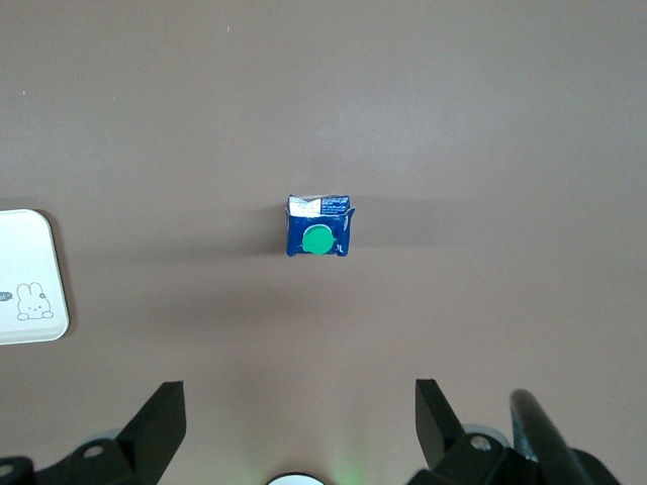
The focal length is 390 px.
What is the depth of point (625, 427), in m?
0.69
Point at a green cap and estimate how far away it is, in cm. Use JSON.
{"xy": [317, 241], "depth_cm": 42.5}
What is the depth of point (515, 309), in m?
0.66
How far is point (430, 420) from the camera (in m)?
0.13
